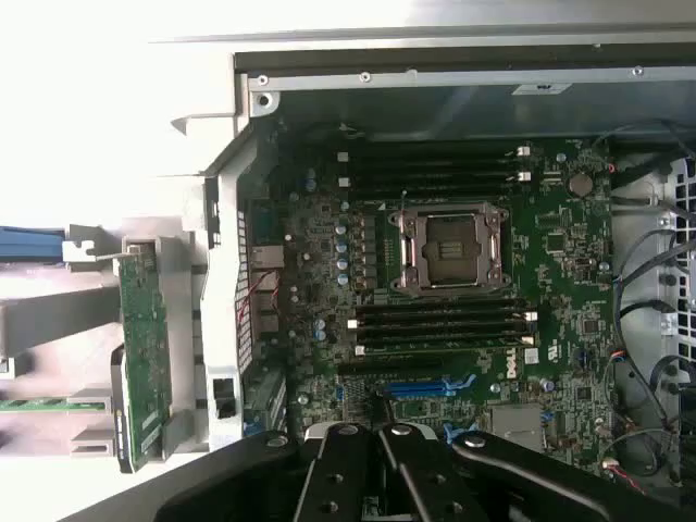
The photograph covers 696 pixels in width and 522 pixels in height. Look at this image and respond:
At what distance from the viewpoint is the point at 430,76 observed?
21.0 centimetres

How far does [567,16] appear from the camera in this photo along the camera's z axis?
0.375m

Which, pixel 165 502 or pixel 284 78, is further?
pixel 284 78

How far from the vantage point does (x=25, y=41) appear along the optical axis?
367 millimetres

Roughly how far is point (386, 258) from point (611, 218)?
0.206m

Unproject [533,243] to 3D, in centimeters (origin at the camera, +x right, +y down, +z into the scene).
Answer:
(15.9, -2.0, 36.5)

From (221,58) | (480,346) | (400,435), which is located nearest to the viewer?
(400,435)

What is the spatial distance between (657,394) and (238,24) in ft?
1.610

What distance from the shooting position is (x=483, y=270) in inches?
14.09

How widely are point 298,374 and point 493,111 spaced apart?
0.829ft

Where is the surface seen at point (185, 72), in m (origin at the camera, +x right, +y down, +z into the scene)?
(-0.078, -0.094, 0.205)

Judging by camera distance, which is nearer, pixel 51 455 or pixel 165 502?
pixel 165 502

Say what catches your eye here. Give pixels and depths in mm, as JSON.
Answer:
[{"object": "gpu", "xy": [143, 358], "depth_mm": 312}]

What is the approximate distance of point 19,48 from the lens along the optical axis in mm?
367

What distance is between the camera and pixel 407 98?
248 millimetres

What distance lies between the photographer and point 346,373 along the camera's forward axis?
14.18 inches

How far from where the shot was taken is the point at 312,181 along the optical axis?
35.3 centimetres

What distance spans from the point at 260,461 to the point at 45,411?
14.91 inches
